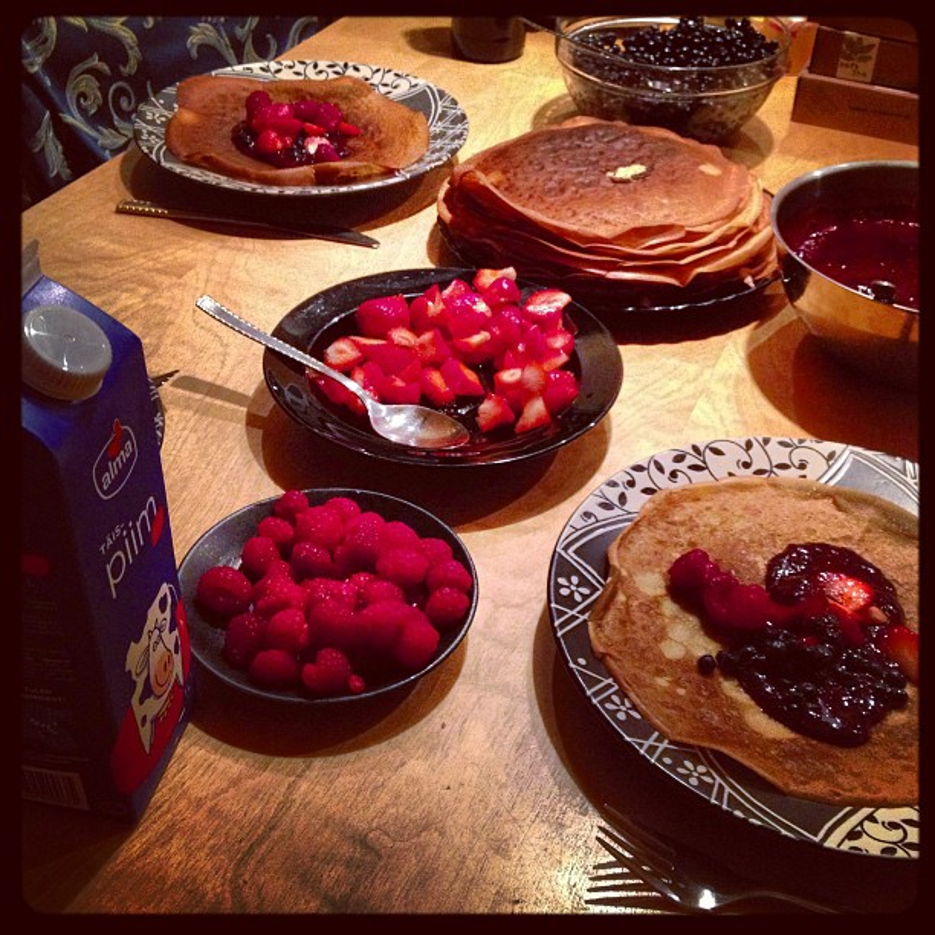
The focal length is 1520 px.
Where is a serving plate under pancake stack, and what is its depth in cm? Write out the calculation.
Location: (614, 216)
Edges: (440, 191), (770, 237)
Size in pixels = √((770 - 440)² + (237 - 191)²) = 333 px
Actual size ≈ 23.7 cm
Depth = focal length × actual size / size in pixels = 1520 × 23.7 / 333 = 108.2 cm
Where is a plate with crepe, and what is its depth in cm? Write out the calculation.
Location: (686, 639)
Edges: (671, 449), (824, 847)
Size in pixels = √((824 - 671)² + (847 - 449)²) = 426 px
Actual size ≈ 21.6 cm
Depth = focal length × actual size / size in pixels = 1520 × 21.6 / 426 = 77.1 cm
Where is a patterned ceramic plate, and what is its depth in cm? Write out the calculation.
Location: (622, 712)
Edges: (668, 452), (781, 831)
Size in pixels = √((781 - 668)² + (831 - 452)²) = 395 px
Actual size ≈ 20.3 cm
Depth = focal length × actual size / size in pixels = 1520 × 20.3 / 395 = 78.1 cm
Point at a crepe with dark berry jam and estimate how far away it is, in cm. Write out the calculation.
Location: (772, 631)
Edges: (640, 515), (915, 757)
Size in pixels = √((915 - 640)² + (757 - 515)²) = 366 px
Actual size ≈ 18.3 cm
Depth = focal length × actual size / size in pixels = 1520 × 18.3 / 366 = 76.0 cm
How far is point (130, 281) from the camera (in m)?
1.09
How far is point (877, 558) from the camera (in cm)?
82.3
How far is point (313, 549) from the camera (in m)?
0.78
